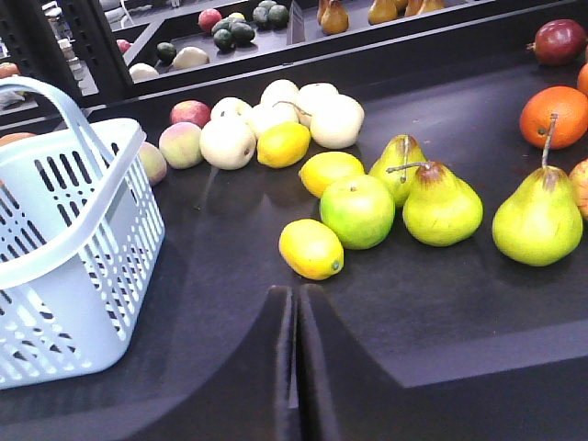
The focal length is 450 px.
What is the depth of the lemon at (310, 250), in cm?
45.8
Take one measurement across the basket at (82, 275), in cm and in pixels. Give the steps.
Actual span ≈ 23.4 cm
Edges: (82, 114), (82, 374)
Span in pixels = 374 − 114 = 260 px
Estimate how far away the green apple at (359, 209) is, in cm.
48.6
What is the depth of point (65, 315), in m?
0.373
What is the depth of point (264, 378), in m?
0.074
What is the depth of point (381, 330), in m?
0.404
